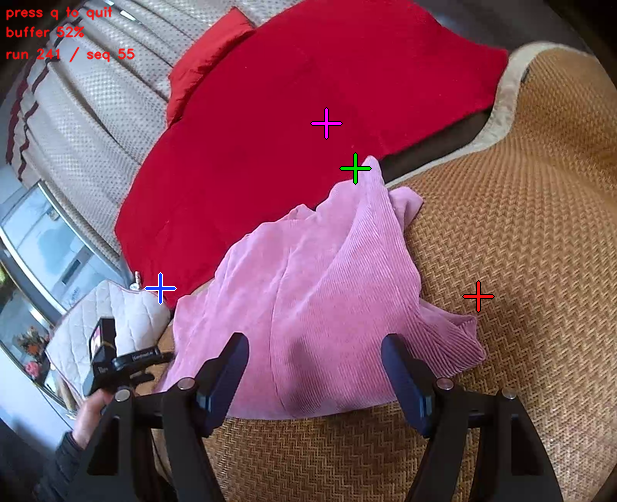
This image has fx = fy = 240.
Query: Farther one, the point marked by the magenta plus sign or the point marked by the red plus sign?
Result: The point marked by the magenta plus sign
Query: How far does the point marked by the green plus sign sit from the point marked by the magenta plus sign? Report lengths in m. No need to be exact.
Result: 0.10 m
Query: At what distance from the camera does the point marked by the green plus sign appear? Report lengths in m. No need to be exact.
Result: 0.40 m
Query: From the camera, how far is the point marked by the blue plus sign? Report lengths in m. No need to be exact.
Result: 0.67 m
